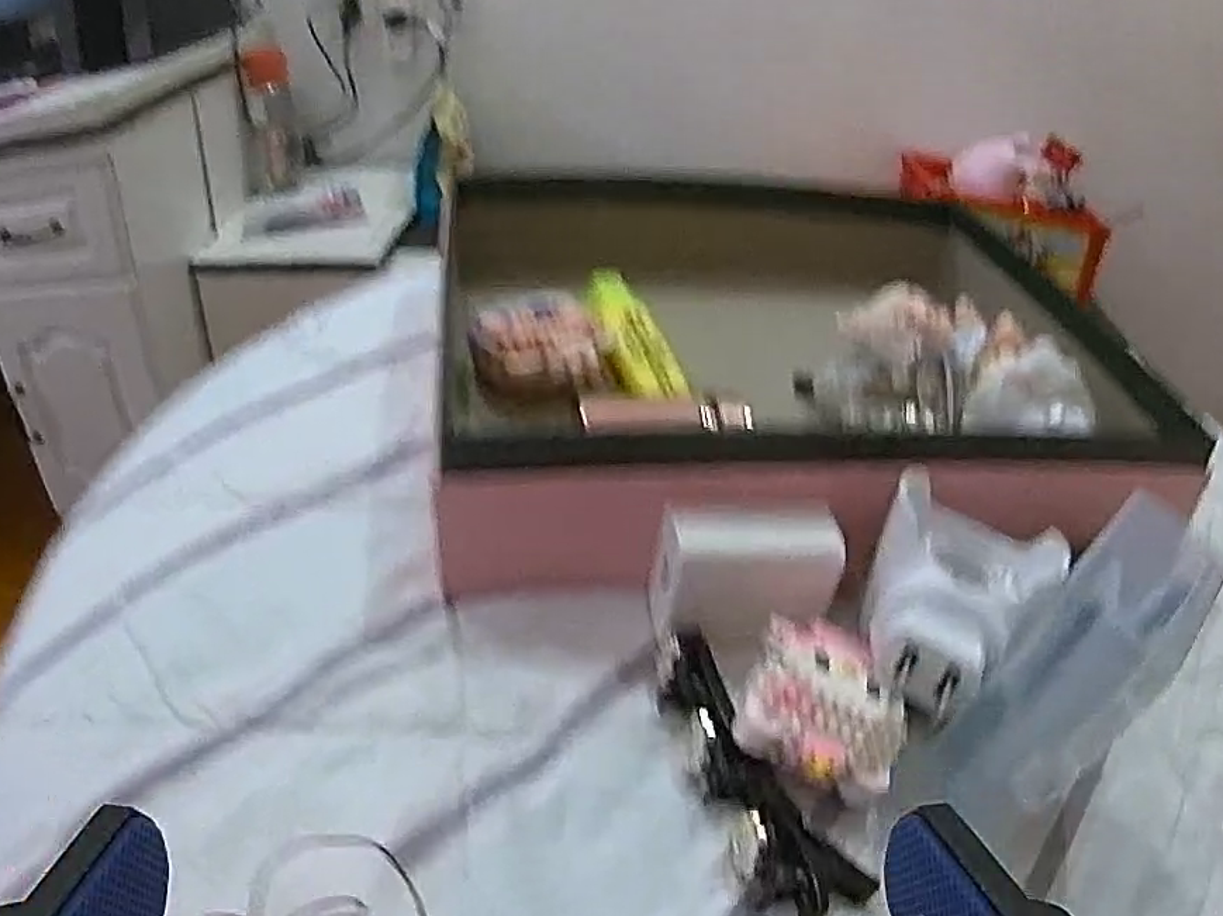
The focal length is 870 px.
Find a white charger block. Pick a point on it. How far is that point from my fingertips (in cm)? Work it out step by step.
Where the fingertips would meet: at (517, 787), depth ≈ 13.1 cm
White charger block: at (731, 571), depth ≈ 23.0 cm
Forward = object depth − fingertip depth = 23.0 − 13.1 = 9.9 cm
Right of the fingertips ≈ 5.8 cm
Down from the fingertips ≈ -3.2 cm
Distance = √(forward² + right² + down²) = √(9.9² + 5.8² + (-3.2)²) = 11.9 cm
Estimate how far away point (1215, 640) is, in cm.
24.1
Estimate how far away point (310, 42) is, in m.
1.254
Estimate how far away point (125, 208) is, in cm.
98.1
